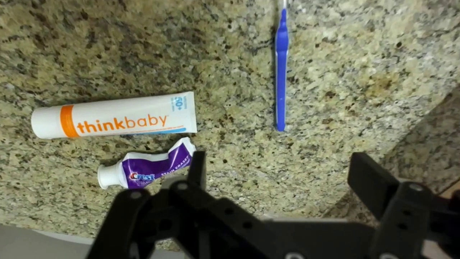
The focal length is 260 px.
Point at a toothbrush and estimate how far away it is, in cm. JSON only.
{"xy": [281, 72], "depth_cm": 26.1}
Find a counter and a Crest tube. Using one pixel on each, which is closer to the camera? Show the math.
Counter: at (233, 64), depth ≈ 26.5 cm
Crest tube: at (152, 167), depth ≈ 31.9 cm
Depths: 26.5 < 31.9
Closer to the camera: counter
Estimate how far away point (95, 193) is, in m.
0.381
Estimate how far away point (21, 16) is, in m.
0.230
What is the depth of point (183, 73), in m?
0.270
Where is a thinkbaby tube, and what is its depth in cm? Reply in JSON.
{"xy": [119, 116], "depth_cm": 27.1}
